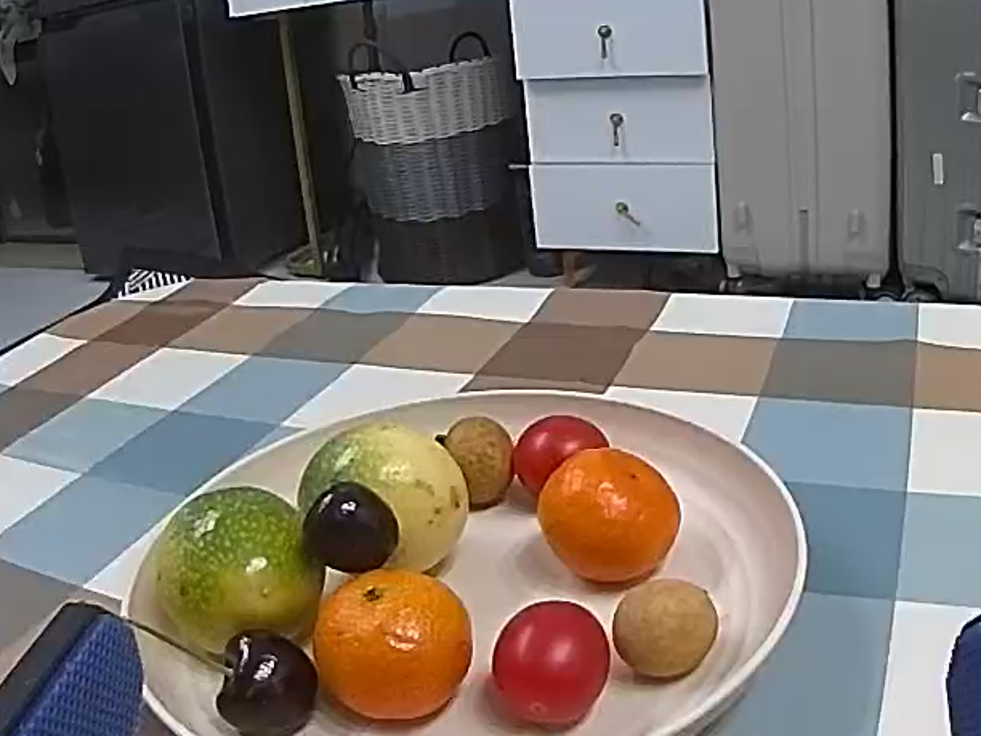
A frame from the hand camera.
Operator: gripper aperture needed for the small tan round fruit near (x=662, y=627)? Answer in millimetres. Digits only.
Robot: 29
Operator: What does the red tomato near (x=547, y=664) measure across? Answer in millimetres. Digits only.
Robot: 31
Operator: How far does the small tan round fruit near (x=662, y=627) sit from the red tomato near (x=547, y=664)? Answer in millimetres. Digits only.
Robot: 37
